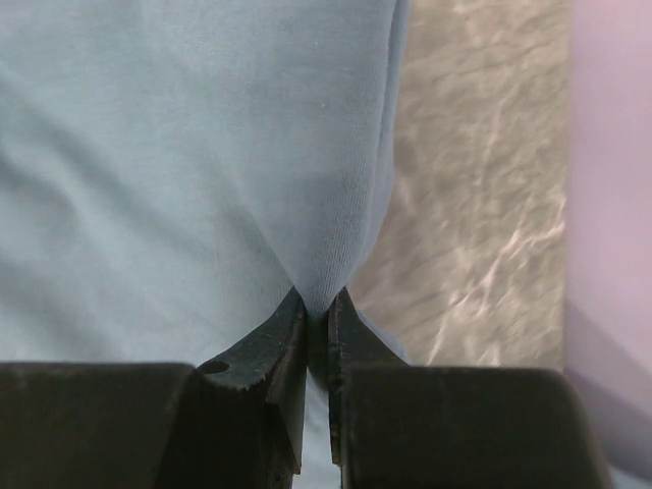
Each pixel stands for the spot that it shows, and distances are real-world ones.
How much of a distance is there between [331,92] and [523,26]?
124mm

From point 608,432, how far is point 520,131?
0.226 meters

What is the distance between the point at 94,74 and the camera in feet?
0.499

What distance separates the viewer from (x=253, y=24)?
0.158 metres

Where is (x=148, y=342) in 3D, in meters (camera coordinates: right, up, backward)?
(-0.085, -0.046, -0.182)

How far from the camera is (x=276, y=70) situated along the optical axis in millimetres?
163

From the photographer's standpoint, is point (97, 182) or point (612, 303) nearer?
point (97, 182)

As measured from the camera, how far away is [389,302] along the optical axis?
0.225 meters

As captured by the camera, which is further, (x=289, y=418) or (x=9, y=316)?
(x=9, y=316)

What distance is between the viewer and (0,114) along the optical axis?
0.147m

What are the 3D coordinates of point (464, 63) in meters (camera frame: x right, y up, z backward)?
(0.067, 0.092, -0.205)

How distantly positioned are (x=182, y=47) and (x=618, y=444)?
36.3 centimetres

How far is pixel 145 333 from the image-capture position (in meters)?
0.181

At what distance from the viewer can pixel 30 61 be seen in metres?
0.145

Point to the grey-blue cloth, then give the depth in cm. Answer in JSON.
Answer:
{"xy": [205, 153], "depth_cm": 16.7}

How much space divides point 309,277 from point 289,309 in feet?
0.074

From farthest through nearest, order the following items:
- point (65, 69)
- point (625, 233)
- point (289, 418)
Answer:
point (625, 233) → point (65, 69) → point (289, 418)

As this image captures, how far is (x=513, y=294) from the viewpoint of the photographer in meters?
0.255
